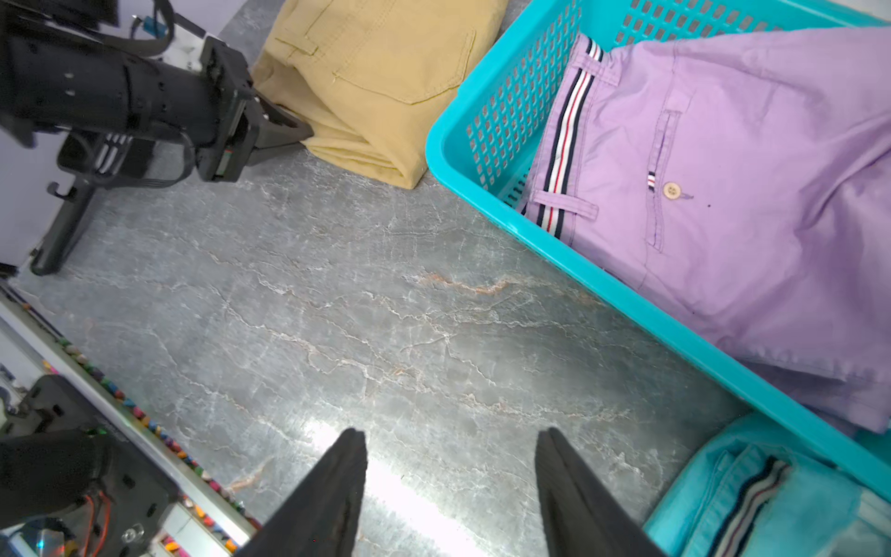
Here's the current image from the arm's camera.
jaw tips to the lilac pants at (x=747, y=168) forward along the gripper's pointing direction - 20 cm
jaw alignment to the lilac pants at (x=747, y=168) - Right: 23 cm, up: 5 cm
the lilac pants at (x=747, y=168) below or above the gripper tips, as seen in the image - Above
